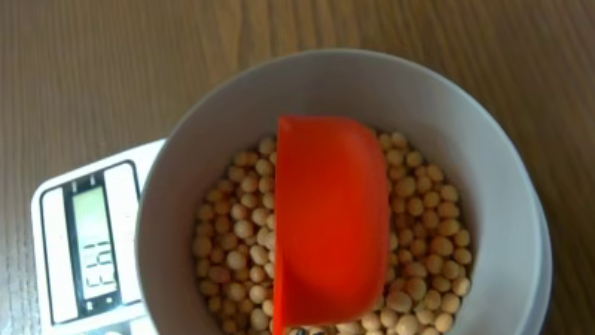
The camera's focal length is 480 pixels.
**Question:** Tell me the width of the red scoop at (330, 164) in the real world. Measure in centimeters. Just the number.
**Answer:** 3.0

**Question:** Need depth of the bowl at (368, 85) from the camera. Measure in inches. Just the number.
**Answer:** 6.5

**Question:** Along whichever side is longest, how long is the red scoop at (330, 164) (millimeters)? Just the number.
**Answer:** 57

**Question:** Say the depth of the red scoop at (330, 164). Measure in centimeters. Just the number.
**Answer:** 12.8

